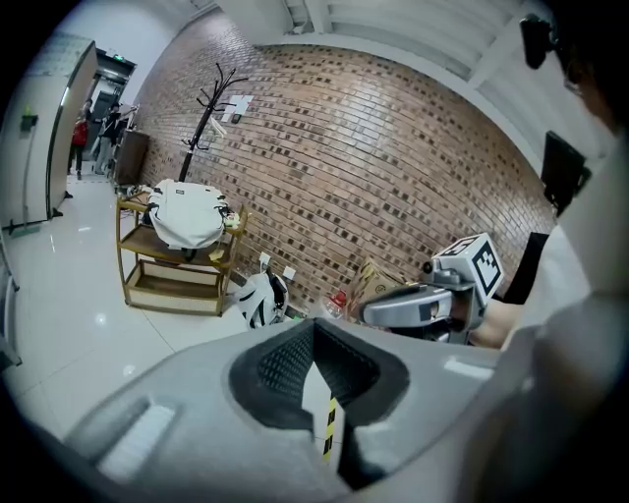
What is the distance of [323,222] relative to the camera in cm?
104.7

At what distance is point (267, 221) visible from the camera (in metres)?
1.14

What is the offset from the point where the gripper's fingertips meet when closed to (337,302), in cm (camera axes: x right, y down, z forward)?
(14.7, 29.1, 83.4)

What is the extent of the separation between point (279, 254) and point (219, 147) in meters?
1.18

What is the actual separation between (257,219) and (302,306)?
2.674 ft

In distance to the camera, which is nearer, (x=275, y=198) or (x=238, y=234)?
(x=238, y=234)

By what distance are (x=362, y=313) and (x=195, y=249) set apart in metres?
0.69

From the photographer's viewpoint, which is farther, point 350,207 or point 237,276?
point 237,276

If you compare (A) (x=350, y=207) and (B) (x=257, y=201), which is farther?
(B) (x=257, y=201)

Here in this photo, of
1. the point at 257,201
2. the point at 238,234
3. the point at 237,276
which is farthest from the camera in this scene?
the point at 237,276

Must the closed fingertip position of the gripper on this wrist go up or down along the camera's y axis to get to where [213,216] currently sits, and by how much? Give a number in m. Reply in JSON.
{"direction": "up", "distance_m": 0.211}

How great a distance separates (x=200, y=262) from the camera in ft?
2.05

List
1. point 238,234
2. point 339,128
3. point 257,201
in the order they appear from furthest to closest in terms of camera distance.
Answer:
point 257,201 → point 339,128 → point 238,234

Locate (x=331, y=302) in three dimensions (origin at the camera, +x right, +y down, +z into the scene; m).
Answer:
(0.115, 0.341, 0.935)

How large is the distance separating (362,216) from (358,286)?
0.47 metres

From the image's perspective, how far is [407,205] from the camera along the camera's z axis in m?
0.90

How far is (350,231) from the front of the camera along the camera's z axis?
1020 millimetres

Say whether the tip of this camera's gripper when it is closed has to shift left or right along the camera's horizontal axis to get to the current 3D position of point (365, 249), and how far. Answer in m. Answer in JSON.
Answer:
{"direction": "right", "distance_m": 0.354}

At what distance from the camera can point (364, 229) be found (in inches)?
39.28

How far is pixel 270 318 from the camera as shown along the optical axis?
919 mm

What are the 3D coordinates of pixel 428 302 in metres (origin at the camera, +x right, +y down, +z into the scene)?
(0.126, 0.058, 0.135)

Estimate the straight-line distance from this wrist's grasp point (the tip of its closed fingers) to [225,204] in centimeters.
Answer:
88.9

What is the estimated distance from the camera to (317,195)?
101.5cm

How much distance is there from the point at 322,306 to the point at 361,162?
1.01 m

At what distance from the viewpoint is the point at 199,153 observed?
1158 millimetres

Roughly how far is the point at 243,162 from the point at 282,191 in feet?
1.53

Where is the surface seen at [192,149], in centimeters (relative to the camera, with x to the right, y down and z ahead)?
(-94.3, -77.7, 82.2)
